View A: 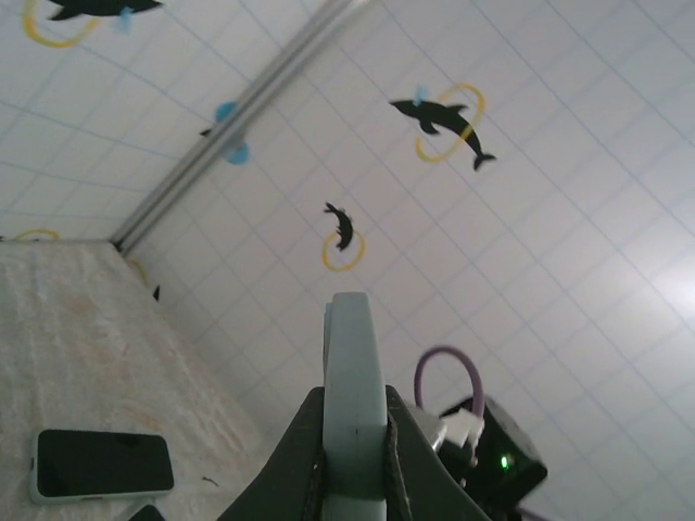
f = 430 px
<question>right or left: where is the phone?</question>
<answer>left</answer>
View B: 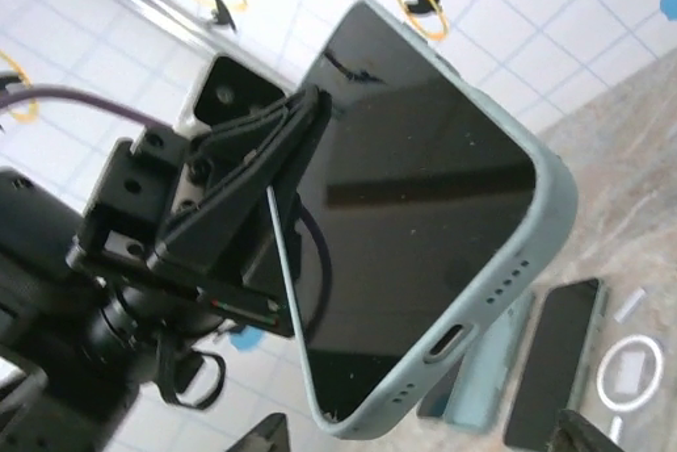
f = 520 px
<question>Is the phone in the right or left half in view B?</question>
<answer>right</answer>
